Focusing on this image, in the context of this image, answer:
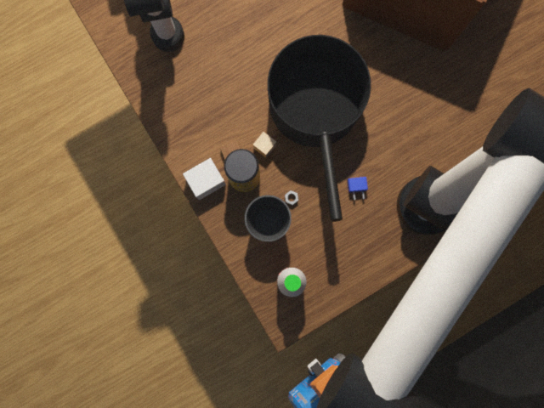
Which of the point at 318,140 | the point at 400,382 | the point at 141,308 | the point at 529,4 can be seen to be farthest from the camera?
the point at 141,308

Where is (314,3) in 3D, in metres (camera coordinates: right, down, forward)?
(0.092, -0.436, 1.179)

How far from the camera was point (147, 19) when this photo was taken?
1023mm

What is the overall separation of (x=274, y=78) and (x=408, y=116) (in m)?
0.294

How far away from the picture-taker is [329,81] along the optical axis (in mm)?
1154

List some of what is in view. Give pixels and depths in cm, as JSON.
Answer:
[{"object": "bottle", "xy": [291, 281], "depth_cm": 97.7}, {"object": "cup", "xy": [268, 218], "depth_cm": 111.9}]

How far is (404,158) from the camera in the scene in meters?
1.138

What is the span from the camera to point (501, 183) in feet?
2.165

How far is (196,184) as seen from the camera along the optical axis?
1.082 metres

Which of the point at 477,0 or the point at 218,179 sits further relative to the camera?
the point at 218,179

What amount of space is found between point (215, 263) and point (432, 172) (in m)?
0.891

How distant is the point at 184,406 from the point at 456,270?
123.3cm

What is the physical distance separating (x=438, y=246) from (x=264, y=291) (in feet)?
1.589

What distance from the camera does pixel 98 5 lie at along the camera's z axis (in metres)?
1.180

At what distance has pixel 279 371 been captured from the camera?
166.9 cm

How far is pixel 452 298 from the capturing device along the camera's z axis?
0.668 m

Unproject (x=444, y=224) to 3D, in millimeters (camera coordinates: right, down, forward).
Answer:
(319, 39, 1002)

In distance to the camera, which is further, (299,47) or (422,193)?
(299,47)
